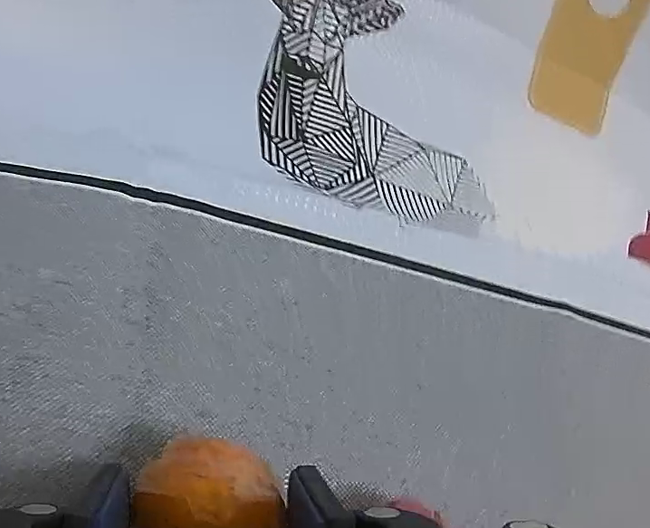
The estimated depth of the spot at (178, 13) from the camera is 286 mm.
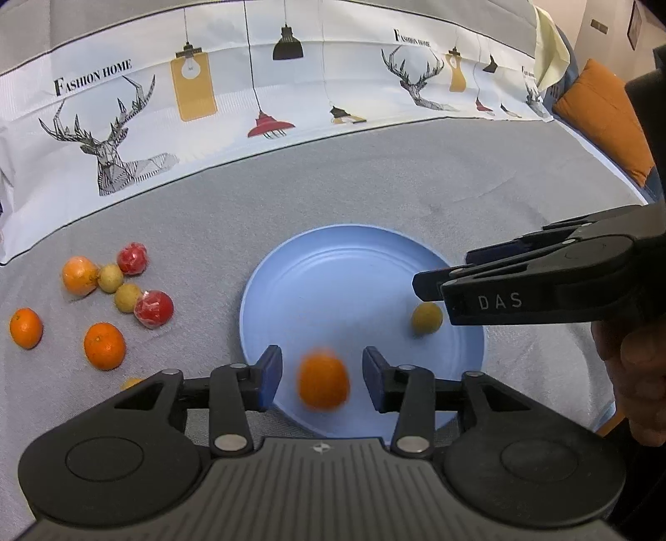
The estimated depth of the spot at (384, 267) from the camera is 292 mm.
